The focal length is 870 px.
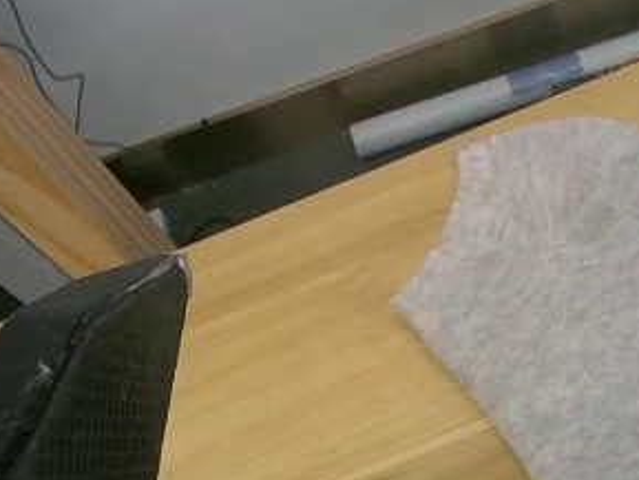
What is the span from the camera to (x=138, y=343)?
87 millimetres

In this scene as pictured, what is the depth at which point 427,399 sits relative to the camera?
23.6 centimetres

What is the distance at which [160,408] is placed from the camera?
97 mm

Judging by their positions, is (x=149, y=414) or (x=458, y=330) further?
(x=458, y=330)

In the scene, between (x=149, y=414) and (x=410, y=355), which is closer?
(x=149, y=414)

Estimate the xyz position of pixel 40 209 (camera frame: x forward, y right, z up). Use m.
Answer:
(0.274, -0.084, 0.010)

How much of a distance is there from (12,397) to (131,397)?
0.051 ft

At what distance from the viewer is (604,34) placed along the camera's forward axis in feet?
3.544

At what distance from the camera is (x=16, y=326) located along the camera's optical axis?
8.3cm

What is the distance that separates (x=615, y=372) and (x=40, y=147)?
0.599 feet

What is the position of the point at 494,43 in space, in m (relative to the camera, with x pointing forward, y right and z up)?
(1.069, 0.220, 0.249)

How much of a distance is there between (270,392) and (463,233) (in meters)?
0.072

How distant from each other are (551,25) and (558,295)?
90.2 centimetres

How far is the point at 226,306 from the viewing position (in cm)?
28.1

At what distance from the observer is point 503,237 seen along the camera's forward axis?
0.809 feet

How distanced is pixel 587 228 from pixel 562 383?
47 mm

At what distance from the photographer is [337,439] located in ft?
0.790

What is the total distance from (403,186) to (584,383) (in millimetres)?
92

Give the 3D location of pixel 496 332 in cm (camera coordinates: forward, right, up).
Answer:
(23.3, 4.8, -2.5)

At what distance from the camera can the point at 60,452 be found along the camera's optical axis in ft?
0.230
